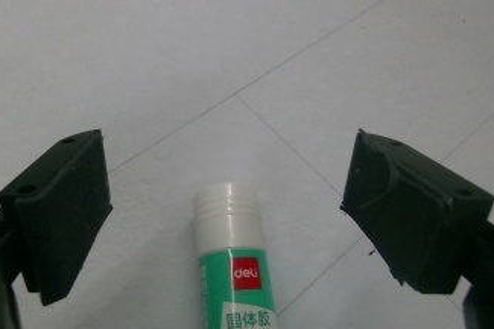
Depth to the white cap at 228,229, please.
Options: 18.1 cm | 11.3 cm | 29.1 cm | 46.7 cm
11.3 cm
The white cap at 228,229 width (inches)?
0.9 in.
